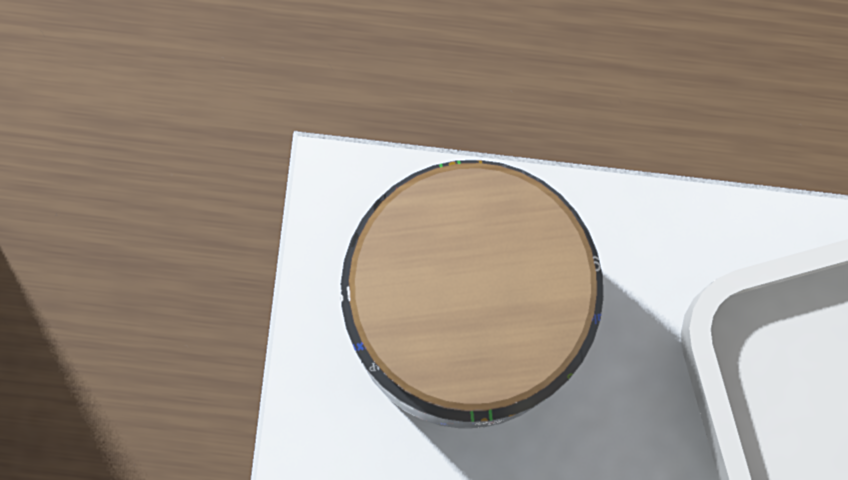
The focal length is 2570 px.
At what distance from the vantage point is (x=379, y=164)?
0.98m

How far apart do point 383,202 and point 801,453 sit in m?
0.22

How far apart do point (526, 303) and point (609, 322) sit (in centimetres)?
13.6

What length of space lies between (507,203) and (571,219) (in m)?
0.02

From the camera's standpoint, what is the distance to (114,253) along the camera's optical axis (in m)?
1.77

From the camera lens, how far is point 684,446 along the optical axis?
3.197 feet

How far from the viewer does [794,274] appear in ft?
3.11

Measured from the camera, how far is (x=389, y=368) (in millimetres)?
846

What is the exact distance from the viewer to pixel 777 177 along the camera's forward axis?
1773mm

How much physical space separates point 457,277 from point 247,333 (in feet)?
3.04

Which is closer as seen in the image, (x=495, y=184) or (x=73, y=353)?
(x=495, y=184)

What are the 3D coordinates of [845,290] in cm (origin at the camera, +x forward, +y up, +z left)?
(97.7, -1.9, -16.0)

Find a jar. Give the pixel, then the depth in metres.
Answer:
(471, 292), 0.848 metres

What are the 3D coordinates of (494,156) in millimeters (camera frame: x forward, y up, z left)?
(986, 32, -27)

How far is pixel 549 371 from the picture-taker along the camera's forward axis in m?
0.85

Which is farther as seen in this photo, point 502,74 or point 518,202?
point 502,74

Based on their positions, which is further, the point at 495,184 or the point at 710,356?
the point at 710,356

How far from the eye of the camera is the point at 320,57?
178.1cm
